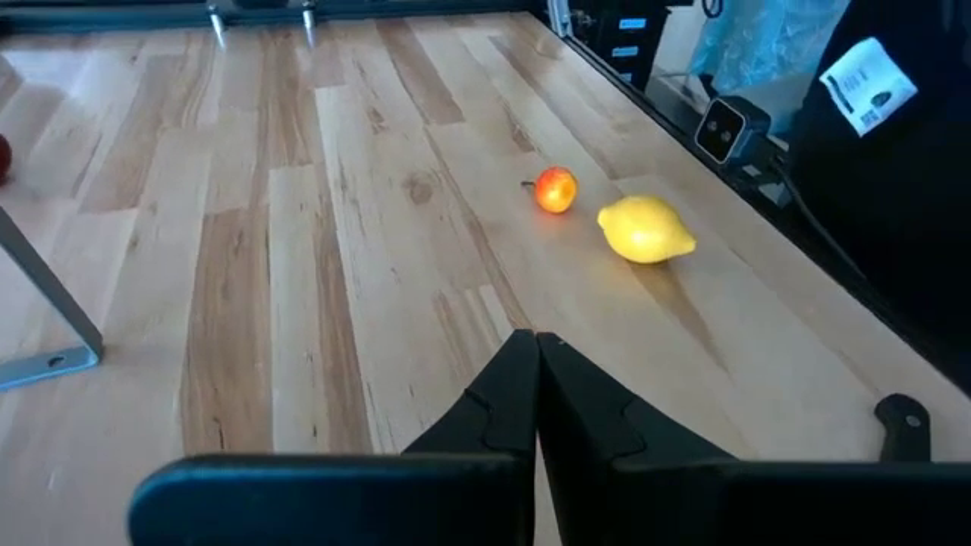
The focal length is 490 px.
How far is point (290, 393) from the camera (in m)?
0.252
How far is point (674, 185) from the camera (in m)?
0.409
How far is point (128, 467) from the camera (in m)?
0.219
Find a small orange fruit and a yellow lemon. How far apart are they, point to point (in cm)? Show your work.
Small orange fruit: pixel (554, 182), depth ≈ 35.7 cm
Yellow lemon: pixel (645, 232), depth ≈ 31.3 cm
Gap across the image ≈ 6.6 cm
Depth gap = 35.7 − 31.3 = 4.4 cm
Distance = √(gap across the image² + depth gap²) = √(6.6² + 4.4²) = 7.9 cm
